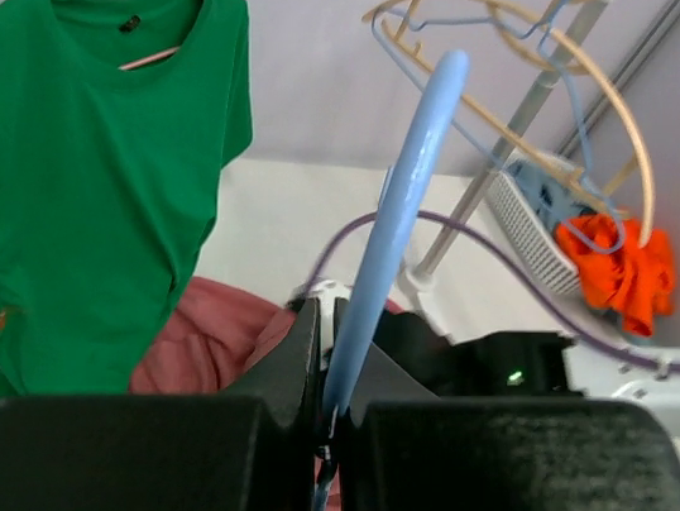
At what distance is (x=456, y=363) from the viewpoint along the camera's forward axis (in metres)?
0.380

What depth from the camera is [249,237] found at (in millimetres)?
760

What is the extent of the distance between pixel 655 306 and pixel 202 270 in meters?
0.801

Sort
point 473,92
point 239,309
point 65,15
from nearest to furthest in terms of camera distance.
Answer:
point 65,15
point 239,309
point 473,92

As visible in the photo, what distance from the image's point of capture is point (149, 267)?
51.7 cm

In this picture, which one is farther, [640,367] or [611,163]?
[611,163]

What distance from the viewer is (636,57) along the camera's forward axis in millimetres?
969

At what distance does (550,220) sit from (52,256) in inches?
31.85

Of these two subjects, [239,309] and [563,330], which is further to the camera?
[563,330]

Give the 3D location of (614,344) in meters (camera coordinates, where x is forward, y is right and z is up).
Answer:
(0.865, 0.480, -0.155)

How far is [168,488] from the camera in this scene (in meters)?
0.030

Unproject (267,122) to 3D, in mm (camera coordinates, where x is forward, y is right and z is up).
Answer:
(856, -127, 233)

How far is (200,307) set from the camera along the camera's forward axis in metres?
0.623

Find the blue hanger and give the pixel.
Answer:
[398, 219]

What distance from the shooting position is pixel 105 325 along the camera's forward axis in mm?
490

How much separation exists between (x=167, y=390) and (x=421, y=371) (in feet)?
1.141

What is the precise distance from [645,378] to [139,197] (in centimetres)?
44.1

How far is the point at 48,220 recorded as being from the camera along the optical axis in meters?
0.401
